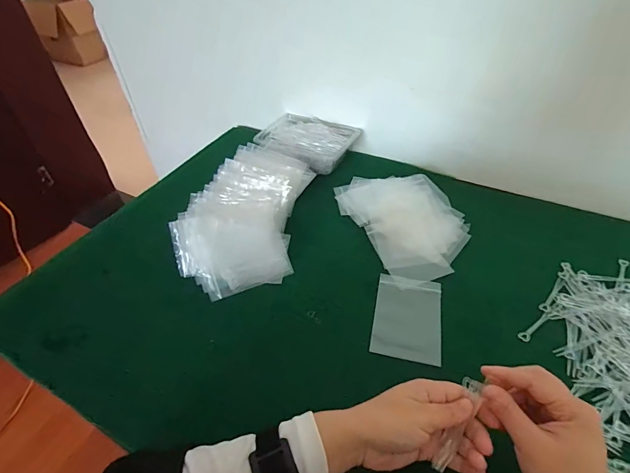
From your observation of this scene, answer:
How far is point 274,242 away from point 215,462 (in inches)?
11.55

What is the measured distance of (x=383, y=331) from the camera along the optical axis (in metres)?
0.441

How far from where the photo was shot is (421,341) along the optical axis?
432mm

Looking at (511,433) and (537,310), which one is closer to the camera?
(511,433)

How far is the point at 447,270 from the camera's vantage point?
50.9 cm

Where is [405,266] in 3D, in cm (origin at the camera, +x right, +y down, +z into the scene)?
(12.9, 4.3, 51.8)

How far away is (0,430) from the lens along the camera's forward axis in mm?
1036

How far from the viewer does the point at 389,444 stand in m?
0.289

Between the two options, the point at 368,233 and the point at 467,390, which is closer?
the point at 467,390

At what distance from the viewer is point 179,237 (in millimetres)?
508

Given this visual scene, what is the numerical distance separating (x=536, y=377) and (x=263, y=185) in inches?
16.64

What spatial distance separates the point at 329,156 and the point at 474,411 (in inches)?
18.34

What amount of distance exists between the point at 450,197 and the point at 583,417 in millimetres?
400

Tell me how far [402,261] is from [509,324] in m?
0.153

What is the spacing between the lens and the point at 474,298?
47.5 centimetres

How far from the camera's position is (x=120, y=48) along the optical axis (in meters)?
0.878

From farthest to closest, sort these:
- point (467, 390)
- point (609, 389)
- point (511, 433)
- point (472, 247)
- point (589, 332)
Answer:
point (472, 247) → point (589, 332) → point (609, 389) → point (467, 390) → point (511, 433)

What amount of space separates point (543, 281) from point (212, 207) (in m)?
0.471

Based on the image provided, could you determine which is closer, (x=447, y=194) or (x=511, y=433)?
(x=511, y=433)

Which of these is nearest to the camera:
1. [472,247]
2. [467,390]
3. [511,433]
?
[511,433]

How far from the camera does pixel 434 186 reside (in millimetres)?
615

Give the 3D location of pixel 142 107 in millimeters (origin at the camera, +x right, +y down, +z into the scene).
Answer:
(-471, -351, 976)

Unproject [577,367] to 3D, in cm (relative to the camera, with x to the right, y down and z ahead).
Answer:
(28.9, 14.5, 40.4)
